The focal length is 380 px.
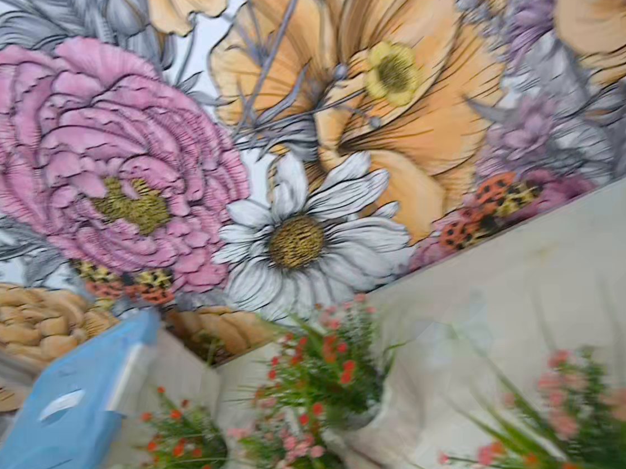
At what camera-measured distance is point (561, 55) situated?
38.8 cm

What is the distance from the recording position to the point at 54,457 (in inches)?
19.77

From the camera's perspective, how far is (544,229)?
0.458m

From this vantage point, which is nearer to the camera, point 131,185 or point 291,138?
point 291,138

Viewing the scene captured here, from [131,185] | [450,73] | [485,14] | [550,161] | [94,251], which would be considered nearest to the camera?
[485,14]

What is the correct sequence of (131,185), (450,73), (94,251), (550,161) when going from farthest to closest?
(94,251) → (131,185) → (550,161) → (450,73)

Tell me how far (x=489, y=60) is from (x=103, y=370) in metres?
0.626

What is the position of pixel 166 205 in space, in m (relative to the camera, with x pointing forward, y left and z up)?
(0.536, 0.192, 0.033)

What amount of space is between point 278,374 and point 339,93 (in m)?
0.287

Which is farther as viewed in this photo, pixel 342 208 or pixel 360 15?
pixel 342 208

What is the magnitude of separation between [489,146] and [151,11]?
0.384m

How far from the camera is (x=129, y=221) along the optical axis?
55.8 cm

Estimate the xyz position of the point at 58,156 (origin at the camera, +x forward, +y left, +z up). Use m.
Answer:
(0.504, 0.303, 0.084)

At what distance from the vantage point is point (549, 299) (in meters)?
0.396

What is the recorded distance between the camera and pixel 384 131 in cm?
45.2

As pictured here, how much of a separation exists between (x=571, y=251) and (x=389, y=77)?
28.3 cm

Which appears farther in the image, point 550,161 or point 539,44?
point 550,161

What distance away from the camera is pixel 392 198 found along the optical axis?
1.650 feet

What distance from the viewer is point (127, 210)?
0.546 m

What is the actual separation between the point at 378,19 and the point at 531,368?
36.7 centimetres

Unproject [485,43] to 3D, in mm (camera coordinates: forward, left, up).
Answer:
(390, -180, 180)

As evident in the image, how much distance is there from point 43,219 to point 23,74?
0.623 ft

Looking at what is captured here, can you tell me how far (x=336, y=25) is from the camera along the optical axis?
395 mm
